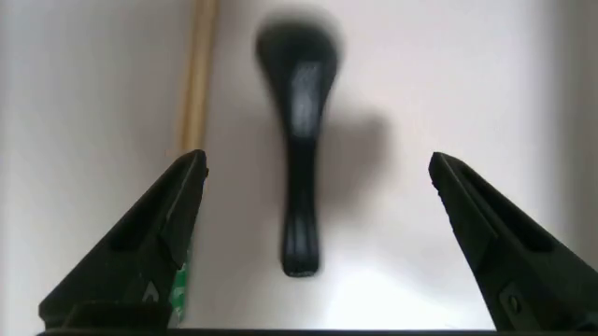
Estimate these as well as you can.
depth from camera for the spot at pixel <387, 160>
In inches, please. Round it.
Around 7 in.
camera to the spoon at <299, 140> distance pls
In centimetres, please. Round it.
Roughly 17 cm.
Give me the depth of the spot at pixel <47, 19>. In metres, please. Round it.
Roughly 0.17 m from the viewpoint.
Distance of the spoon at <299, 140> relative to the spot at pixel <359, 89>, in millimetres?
Looks like 47 mm.
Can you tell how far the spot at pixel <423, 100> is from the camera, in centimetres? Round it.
18 cm, roughly.
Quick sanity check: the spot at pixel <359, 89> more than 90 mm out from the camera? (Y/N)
Y.
